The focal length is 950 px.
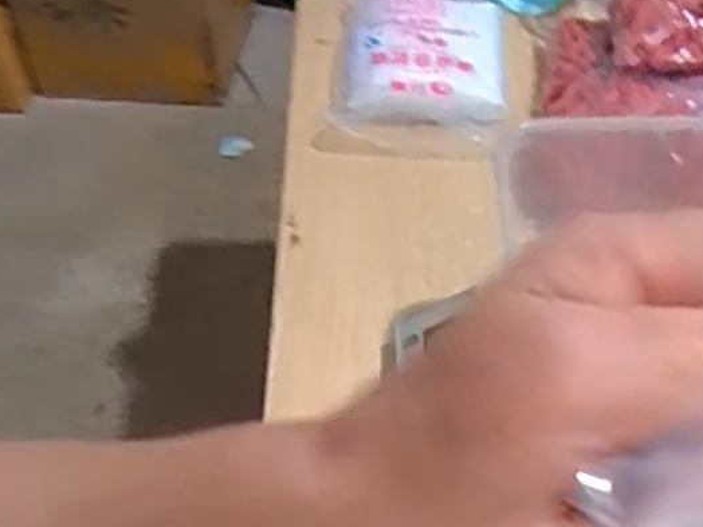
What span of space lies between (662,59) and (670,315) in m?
0.687

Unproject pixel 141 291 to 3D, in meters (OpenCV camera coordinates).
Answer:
(-0.412, 0.059, 1.968)

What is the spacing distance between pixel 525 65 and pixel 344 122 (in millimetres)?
190

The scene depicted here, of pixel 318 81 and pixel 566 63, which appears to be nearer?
pixel 566 63

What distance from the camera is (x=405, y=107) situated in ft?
2.971

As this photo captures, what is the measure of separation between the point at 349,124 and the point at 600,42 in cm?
24.6

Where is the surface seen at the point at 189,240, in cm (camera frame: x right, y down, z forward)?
(-32.3, -4.4, 200.1)

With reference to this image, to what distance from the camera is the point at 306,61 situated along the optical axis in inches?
39.76

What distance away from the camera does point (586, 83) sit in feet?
2.750

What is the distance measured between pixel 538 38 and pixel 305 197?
288 millimetres

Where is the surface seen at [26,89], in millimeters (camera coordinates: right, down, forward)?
(-782, -420, 2482)

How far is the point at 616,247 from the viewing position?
0.614ft

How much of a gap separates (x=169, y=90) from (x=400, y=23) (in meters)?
1.558

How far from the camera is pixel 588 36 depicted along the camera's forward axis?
0.883m

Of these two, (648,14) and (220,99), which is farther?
(220,99)

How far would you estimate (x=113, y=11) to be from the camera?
7.398 feet

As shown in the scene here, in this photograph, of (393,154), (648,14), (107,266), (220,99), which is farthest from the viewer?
(220,99)

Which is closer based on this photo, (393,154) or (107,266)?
(393,154)

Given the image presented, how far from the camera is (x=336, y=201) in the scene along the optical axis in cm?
95.8

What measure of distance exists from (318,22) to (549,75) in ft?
0.874

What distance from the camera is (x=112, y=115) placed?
235.1 centimetres

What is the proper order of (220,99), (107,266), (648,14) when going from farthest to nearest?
(220,99) > (107,266) > (648,14)

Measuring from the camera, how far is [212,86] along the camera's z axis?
7.715 feet
